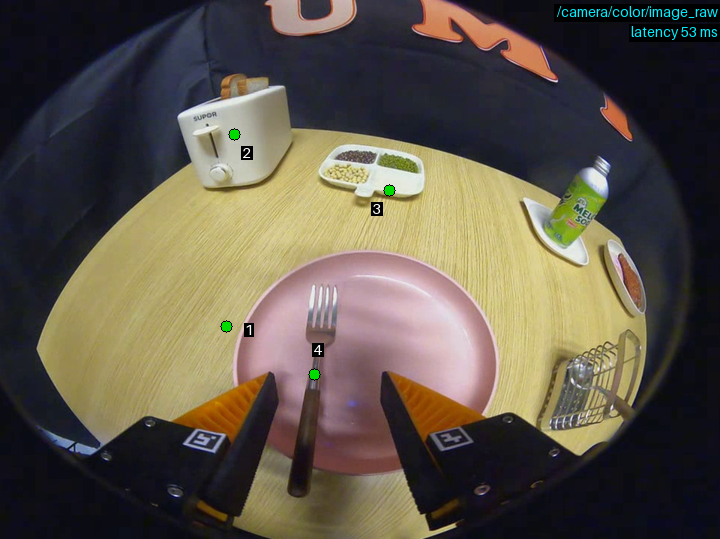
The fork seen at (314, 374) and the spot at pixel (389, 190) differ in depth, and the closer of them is the fork seen at (314, 374).
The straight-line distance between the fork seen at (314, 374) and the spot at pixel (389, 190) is 28 centimeters.
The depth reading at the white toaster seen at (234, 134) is 25 centimeters.
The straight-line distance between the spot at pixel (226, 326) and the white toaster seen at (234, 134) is 28 centimeters.
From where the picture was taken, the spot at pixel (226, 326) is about 19 centimeters away.
